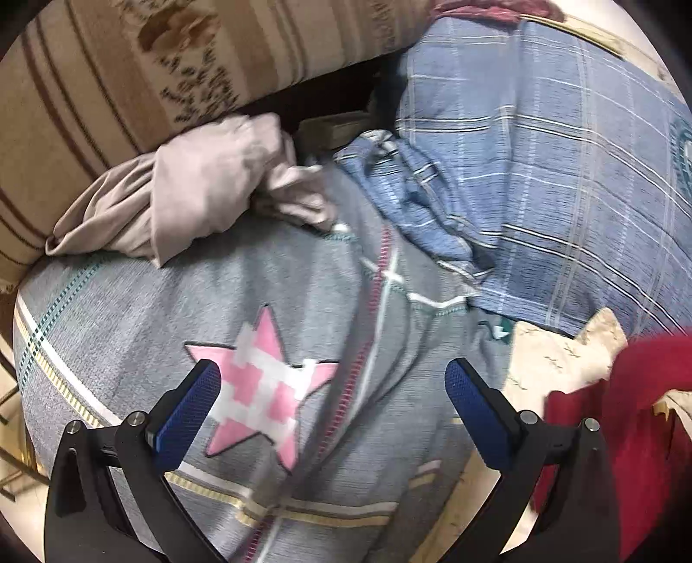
viewer distance to pixel (241, 419): 130 millimeters
camera-to-pixel (249, 201) distance: 196 millimeters
distance pixel (241, 419) to pixel (195, 358): 43 millimeters
